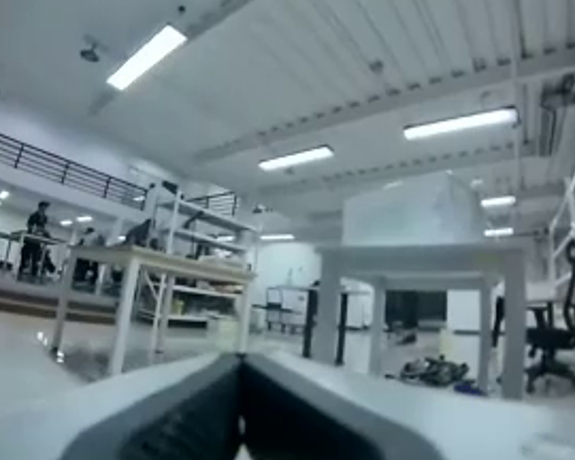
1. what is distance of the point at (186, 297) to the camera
4.36 meters
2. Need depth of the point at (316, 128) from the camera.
3.79 meters
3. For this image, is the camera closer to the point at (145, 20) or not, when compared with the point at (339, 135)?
yes
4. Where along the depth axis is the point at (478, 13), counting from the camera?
2.14 meters
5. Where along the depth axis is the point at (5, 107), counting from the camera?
3.81 meters
